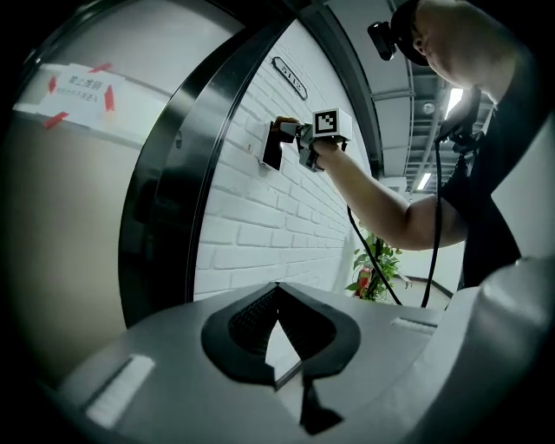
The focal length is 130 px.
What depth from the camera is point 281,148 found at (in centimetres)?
40.1

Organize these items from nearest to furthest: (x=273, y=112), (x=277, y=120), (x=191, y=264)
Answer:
(x=191, y=264), (x=277, y=120), (x=273, y=112)

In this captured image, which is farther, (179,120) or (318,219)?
(318,219)

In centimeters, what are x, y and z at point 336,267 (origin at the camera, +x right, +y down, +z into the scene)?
(52.6, 41.8, 107.6)

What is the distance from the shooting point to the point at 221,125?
235 millimetres

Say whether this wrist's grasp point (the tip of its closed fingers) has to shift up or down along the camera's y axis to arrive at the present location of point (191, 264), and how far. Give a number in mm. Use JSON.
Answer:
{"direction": "down", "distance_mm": 38}

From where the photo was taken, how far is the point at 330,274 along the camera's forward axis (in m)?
0.965

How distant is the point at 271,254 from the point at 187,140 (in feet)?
1.296

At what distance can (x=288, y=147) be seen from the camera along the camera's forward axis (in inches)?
18.35

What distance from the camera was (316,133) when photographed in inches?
10.51

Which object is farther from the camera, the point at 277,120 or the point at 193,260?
the point at 277,120

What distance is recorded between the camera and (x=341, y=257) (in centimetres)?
115.1

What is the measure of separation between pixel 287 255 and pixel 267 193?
0.259 metres

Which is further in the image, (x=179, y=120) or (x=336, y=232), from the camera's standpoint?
(x=336, y=232)

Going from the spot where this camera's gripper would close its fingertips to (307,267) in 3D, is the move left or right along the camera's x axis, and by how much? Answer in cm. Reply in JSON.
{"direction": "right", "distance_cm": 14.5}

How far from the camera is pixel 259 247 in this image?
1.320 feet

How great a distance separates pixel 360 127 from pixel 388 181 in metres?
2.027

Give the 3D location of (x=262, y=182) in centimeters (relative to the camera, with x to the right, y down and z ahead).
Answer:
(-4.8, -11.7, 38.8)

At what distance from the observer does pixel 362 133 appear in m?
2.379

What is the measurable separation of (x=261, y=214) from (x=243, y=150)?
0.632 ft

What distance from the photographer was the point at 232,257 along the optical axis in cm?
33.3

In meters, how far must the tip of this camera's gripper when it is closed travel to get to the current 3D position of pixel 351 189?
0.252

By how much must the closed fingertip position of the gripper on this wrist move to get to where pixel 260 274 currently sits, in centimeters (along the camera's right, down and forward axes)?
(-6.6, 12.5, 30.4)

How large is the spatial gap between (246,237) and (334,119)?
367 millimetres

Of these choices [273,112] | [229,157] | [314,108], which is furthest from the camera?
[314,108]

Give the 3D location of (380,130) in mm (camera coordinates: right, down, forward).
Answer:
(1992, -1766, 1858)

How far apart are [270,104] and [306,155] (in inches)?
10.61
